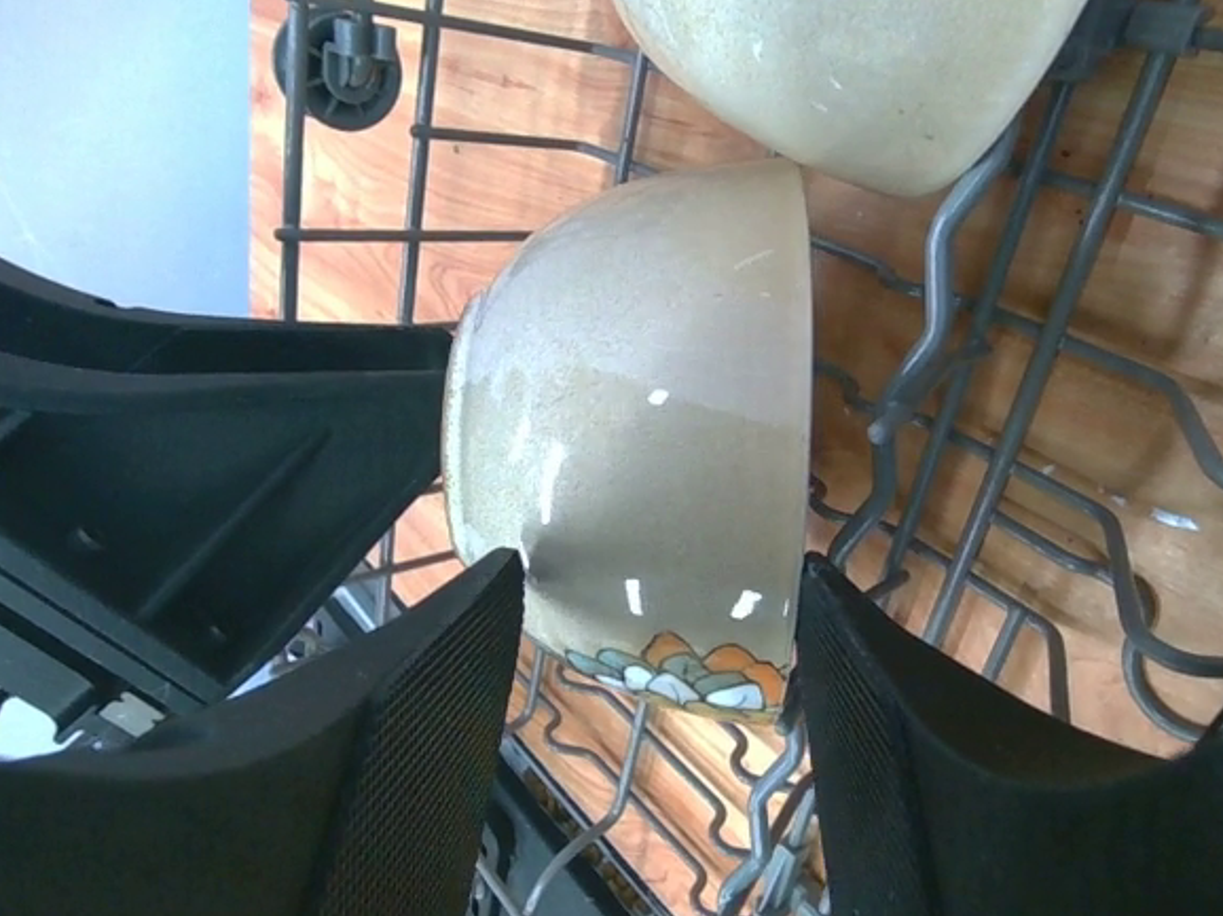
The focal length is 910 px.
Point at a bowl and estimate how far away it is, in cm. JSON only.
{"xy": [629, 381], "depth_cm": 14.2}
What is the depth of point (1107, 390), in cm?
18.2
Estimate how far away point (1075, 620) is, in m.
0.19
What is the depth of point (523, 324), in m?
0.15
